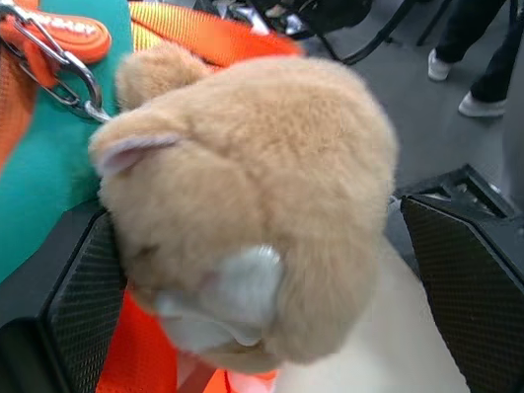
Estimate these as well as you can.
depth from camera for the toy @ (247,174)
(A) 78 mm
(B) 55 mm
A
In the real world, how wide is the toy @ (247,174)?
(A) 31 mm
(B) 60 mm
B
